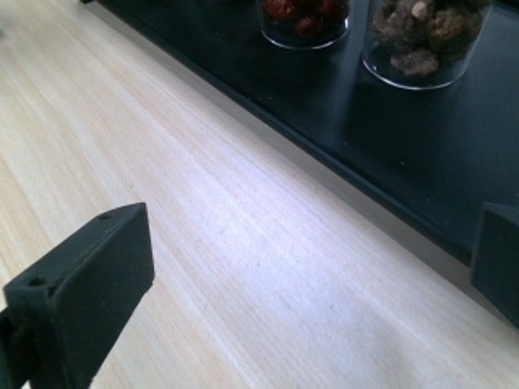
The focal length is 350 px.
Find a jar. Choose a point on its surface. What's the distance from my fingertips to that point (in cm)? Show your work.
Where the fingertips would meet: at (307, 214), depth: about 11.2 cm
Jar: at (422, 31), depth: about 17.9 cm
Forward = object depth - fingertip depth = 17.9 - 11.2 = 6.7 cm
Right of the fingertips: about 6.4 cm
Down from the fingertips: about -9.0 cm
Total distance = sqrt(forward^2 + right^2 + down^2) = sqrt(6.7^2 + 6.4^2 + (-9.0)^2) = 12.9 cm
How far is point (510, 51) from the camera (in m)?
0.221
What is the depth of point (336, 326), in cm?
14.2
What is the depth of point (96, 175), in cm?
19.5
